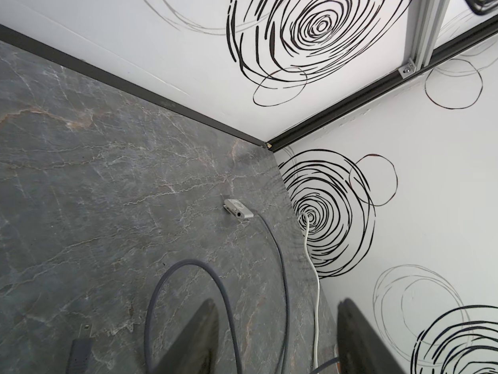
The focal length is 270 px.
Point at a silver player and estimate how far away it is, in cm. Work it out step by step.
Location: (239, 208)
Endpoints: (225, 199), (249, 219)
Apparent size = sqrt((249 - 225)^2 + (219 - 199)^2) = 31 px
Real size: about 4.4 cm
Distance = focal length * real size / apparent size = 270 * 4.4 / 31 = 38.3 cm
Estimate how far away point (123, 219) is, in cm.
24.3
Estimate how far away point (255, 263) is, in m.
0.411
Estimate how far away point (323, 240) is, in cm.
70.4
